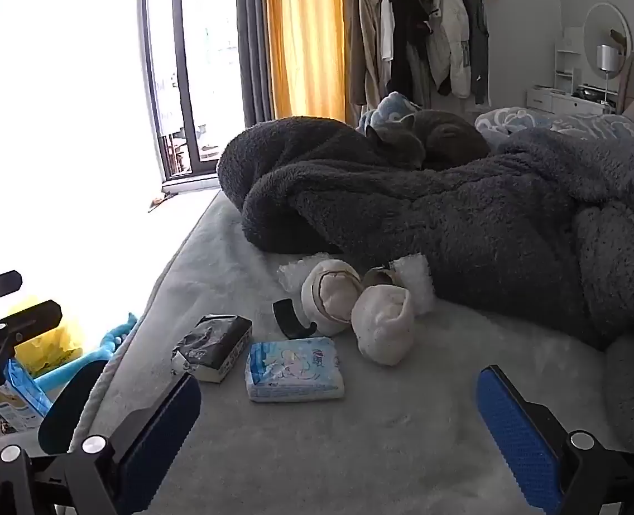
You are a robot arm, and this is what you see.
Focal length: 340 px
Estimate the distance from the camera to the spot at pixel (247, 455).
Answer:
About 20.4 centimetres.
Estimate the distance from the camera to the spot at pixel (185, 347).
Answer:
About 28.0 centimetres.
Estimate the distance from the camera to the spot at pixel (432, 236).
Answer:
About 36.6 centimetres.
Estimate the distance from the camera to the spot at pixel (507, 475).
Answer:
About 17.0 centimetres.
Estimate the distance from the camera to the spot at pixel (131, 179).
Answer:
About 187.8 centimetres.
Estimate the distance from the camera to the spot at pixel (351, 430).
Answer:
About 22.1 centimetres.
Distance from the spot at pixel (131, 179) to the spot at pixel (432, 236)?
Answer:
About 204.1 centimetres.
